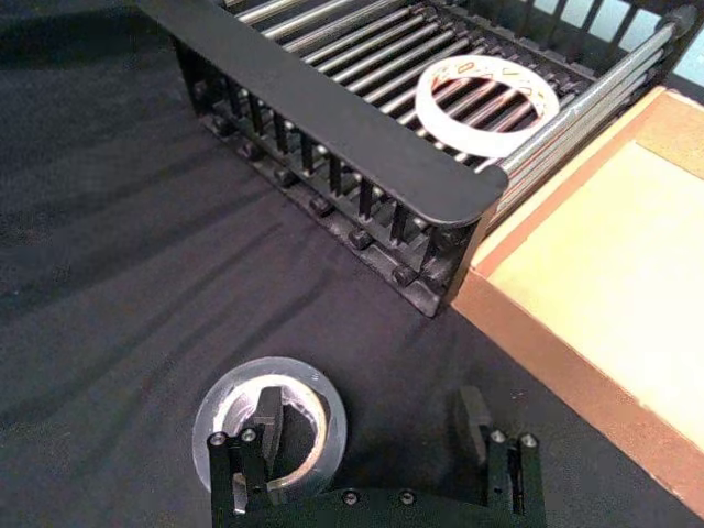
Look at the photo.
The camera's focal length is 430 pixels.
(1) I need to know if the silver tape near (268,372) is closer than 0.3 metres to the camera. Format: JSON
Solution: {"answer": true}
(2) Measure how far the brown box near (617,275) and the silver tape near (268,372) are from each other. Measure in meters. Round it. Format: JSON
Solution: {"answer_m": 0.20}
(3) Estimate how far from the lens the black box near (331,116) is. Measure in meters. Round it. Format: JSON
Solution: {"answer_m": 0.17}
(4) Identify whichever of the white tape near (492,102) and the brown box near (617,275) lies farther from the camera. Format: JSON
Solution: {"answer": "white tape"}
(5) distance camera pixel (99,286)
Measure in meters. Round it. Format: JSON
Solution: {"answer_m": 0.23}
